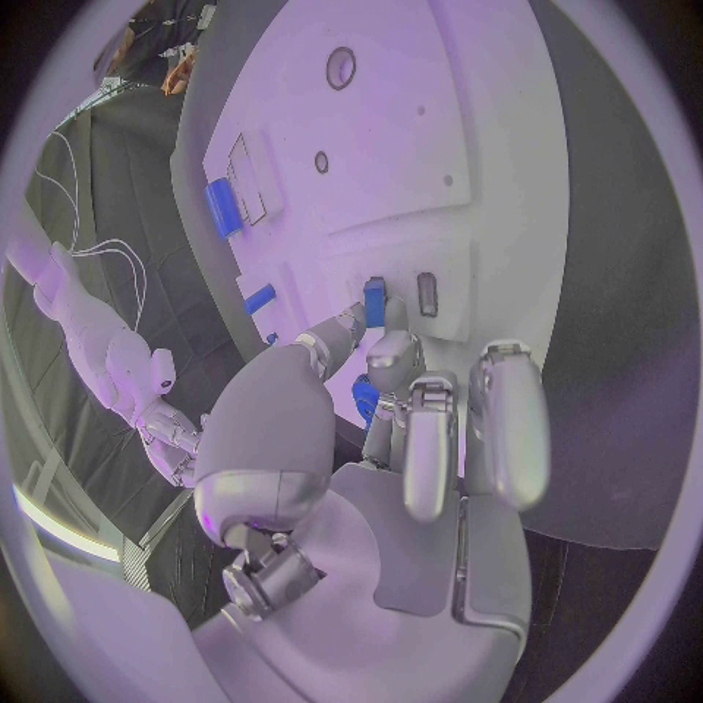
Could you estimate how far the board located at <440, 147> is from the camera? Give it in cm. 7.0 cm
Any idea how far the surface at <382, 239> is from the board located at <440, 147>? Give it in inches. 2.4 in
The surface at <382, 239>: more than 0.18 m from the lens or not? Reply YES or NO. NO
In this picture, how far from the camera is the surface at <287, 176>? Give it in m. 0.136 m
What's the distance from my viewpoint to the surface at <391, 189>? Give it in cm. 9.6 cm
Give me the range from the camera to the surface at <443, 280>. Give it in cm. 10.6 cm
